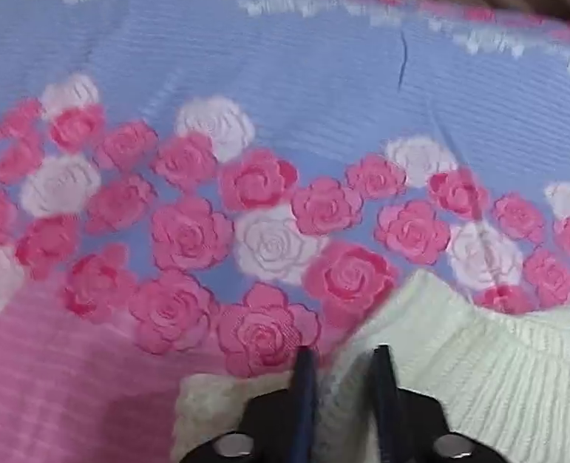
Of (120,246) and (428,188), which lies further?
(428,188)

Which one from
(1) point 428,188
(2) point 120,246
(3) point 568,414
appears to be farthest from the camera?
(1) point 428,188

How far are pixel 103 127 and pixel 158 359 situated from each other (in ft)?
0.388

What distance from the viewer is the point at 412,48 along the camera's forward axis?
0.260 m

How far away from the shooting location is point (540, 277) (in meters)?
0.175

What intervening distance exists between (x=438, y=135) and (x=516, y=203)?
53 millimetres

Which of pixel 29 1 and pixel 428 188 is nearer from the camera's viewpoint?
pixel 428 188

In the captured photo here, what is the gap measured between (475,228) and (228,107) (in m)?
0.128

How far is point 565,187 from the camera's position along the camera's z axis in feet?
0.693

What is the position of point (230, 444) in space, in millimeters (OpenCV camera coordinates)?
(-11, 39, 78)

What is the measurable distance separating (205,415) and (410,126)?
0.171 m

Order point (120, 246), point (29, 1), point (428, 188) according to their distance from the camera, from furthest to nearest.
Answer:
point (29, 1), point (428, 188), point (120, 246)

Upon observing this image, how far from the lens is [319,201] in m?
0.188

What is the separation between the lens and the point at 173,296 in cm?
15.5

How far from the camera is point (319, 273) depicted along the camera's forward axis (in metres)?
0.167

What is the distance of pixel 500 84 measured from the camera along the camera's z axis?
0.822ft

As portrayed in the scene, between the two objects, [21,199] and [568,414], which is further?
[21,199]

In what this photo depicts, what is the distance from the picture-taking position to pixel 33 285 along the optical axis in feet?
0.501

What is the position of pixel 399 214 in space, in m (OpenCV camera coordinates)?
(0.048, -0.007, 0.189)

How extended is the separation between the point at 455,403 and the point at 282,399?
0.061 metres

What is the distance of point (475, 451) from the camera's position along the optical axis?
0.071m

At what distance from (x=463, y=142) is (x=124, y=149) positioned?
0.167m

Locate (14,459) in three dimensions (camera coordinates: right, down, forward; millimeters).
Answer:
(-89, 70, 114)
